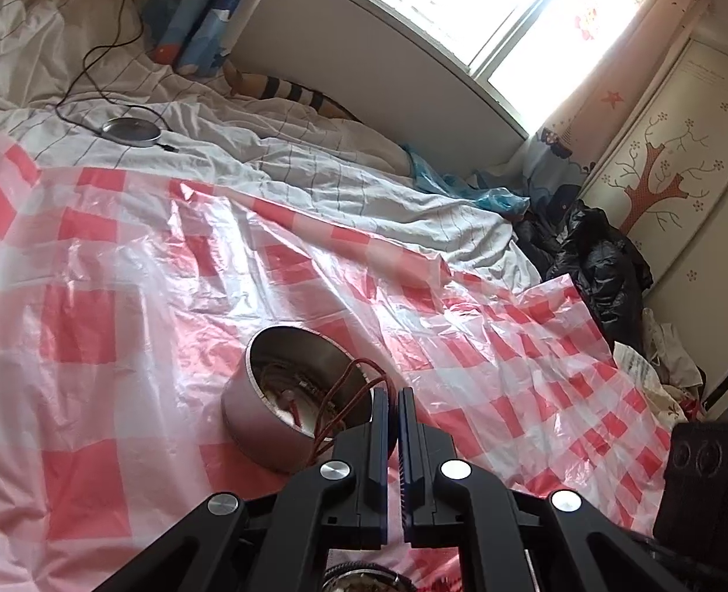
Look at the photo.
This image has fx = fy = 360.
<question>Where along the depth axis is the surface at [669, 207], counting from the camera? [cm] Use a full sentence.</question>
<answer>The surface at [669, 207] is at a depth of 120.9 cm.</answer>
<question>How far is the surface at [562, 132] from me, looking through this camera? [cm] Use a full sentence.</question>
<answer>The z-distance from the camera to the surface at [562, 132] is 114.8 cm.</answer>
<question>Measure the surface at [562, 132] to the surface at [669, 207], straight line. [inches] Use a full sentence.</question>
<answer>A string stretched from the surface at [562, 132] to the surface at [669, 207] would measure 27.7 in.</answer>
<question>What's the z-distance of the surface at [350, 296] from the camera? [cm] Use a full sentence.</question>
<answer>The z-distance from the camera to the surface at [350, 296] is 41.7 cm.</answer>
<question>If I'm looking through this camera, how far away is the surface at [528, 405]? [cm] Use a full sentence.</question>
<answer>The distance between the lens and the surface at [528, 405] is 43.3 cm.</answer>
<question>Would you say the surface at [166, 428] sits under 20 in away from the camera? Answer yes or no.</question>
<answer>yes</answer>
